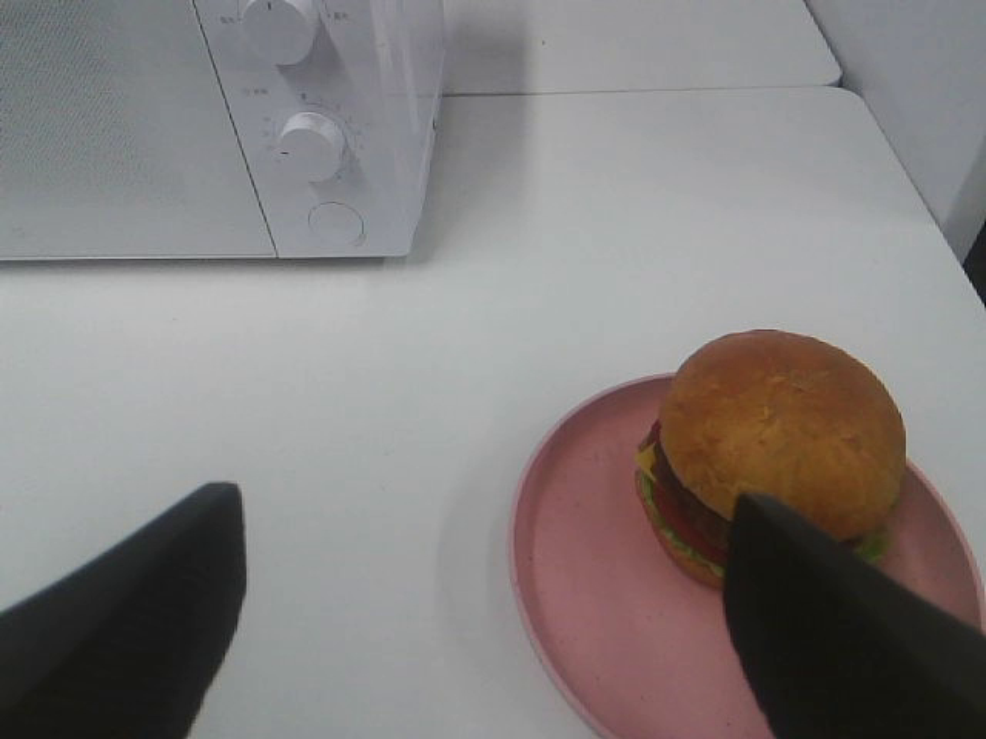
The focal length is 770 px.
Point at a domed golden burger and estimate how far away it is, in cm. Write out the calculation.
Location: (778, 433)
Endpoints: (636, 476), (905, 431)
Span in pixels = sqrt((905 - 636)^2 + (476 - 431)^2) = 273 px
True span ≈ 11.5 cm
Distance from the camera = focal length * true span / span in pixels = 770 * 11.5 / 273 = 32.4 cm
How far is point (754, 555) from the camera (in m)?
0.116
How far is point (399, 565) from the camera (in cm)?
37.4
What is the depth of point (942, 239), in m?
0.521
